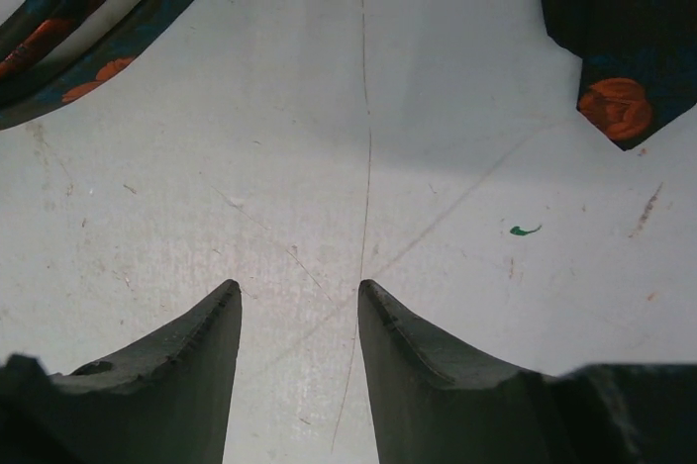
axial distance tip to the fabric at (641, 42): 5.7 cm
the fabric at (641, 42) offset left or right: right: 11.3 cm
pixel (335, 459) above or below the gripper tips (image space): below
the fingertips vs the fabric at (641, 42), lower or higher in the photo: lower
